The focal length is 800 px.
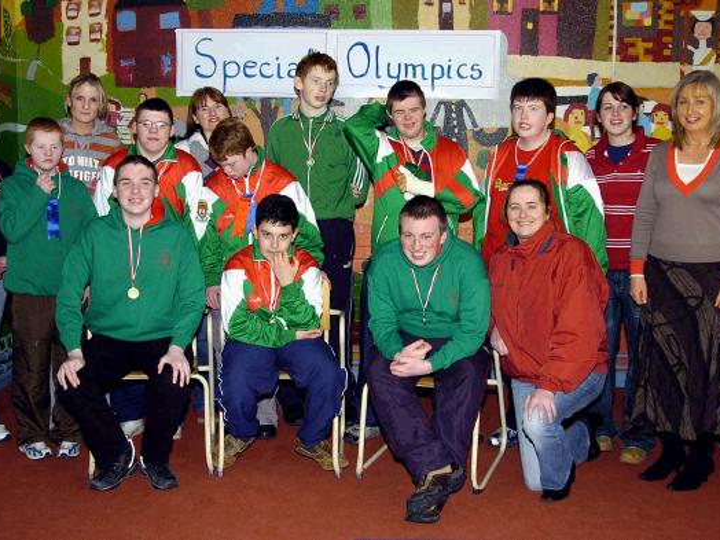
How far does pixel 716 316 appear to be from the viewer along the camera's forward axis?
3277 millimetres

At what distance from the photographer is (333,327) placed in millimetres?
3875

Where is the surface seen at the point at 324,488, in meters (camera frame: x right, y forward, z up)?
(-0.15, 3.30, -0.90)

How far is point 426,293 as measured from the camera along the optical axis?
3.33 meters

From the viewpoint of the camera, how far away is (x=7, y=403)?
444 centimetres

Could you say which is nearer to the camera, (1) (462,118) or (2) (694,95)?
(2) (694,95)

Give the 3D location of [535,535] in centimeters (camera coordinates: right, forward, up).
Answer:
(63, 290, -95)

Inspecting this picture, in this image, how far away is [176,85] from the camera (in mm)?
4849

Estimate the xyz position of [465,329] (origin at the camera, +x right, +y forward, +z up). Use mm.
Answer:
(422, 3230, -237)

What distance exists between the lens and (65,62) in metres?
4.86

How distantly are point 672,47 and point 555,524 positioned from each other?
120 inches

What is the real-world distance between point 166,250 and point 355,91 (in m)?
1.93

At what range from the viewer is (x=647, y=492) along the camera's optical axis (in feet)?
10.8

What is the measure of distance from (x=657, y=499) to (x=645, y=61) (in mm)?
2690

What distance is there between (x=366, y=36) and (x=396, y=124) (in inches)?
54.1

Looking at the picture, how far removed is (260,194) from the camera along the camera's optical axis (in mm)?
3628

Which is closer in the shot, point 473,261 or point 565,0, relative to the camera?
point 473,261

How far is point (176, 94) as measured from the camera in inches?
191

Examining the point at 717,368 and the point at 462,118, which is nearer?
the point at 717,368

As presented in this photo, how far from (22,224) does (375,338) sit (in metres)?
1.60

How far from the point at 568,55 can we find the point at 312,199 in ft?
6.53

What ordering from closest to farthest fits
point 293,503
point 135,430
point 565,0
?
point 293,503 → point 135,430 → point 565,0

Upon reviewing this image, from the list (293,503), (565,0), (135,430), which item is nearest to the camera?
(293,503)
